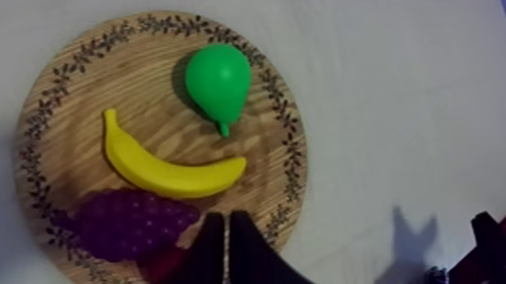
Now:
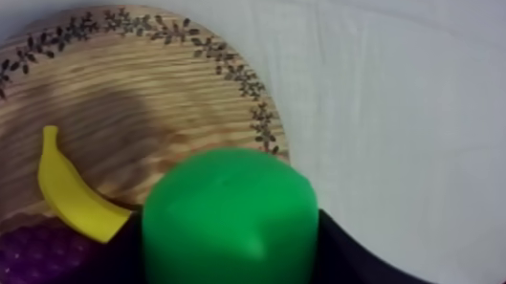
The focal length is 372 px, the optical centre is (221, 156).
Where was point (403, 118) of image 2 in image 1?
[379, 67]
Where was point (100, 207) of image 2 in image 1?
[165, 162]
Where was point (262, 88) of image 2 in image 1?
[264, 58]
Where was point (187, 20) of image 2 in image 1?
[198, 16]
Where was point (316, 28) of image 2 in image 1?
[292, 9]
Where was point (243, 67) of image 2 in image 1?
[246, 44]
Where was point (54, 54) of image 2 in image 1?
[103, 55]
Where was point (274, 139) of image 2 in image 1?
[282, 94]
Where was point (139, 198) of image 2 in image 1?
[190, 158]
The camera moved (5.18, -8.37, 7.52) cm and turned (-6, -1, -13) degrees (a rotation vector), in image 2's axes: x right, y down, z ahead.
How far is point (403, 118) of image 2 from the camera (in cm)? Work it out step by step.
Match in image 1: (379, 67)
Lens distortion: too large to triangulate
Estimated depth ~ 43.5 cm
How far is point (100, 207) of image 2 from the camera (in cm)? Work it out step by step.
Match in image 1: (165, 162)
Lens distortion: too large to triangulate
Estimated depth ~ 28.3 cm
